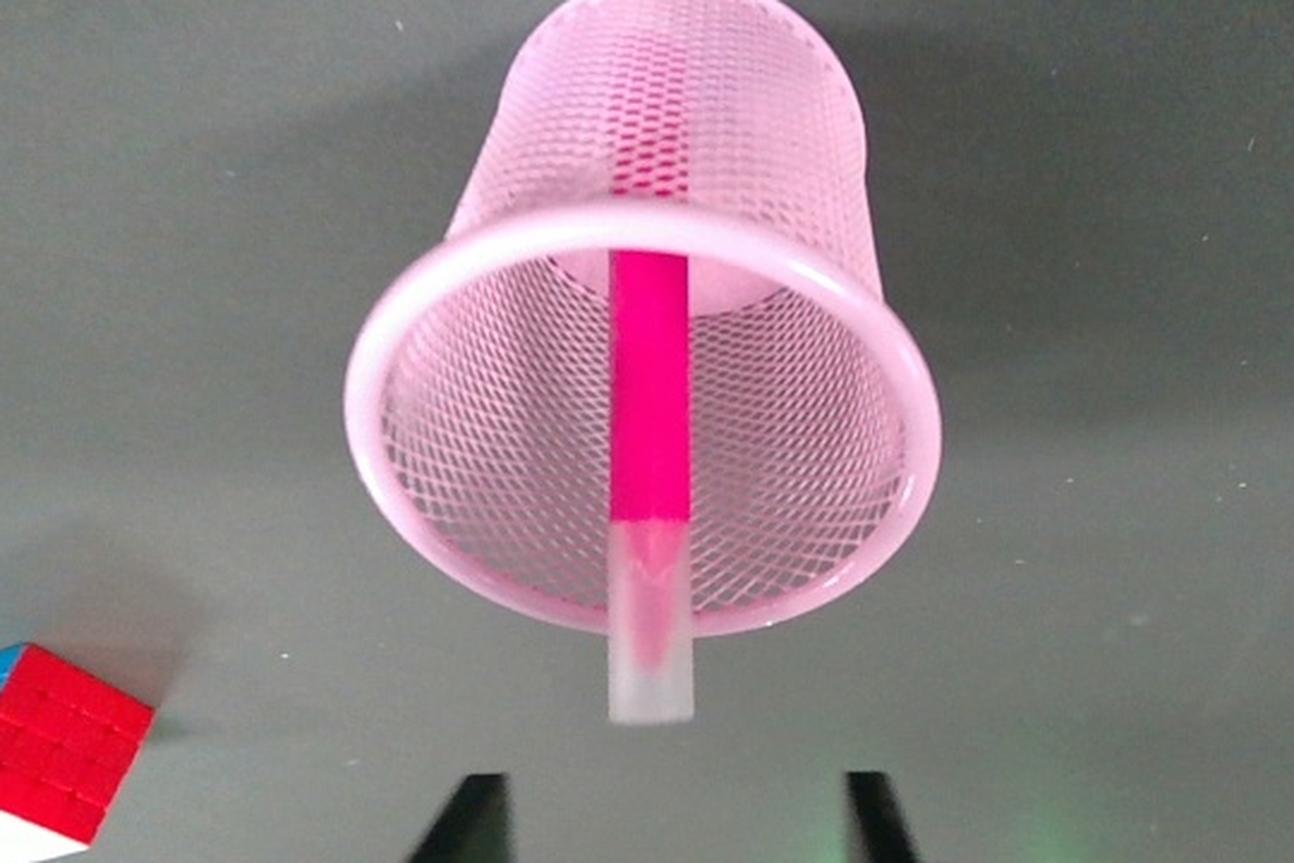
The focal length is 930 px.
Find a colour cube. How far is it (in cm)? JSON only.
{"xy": [49, 734], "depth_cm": 35.3}
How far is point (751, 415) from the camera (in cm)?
20.2
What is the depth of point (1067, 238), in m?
0.220
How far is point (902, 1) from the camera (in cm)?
18.2
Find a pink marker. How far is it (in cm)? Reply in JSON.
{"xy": [650, 293], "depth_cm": 15.8}
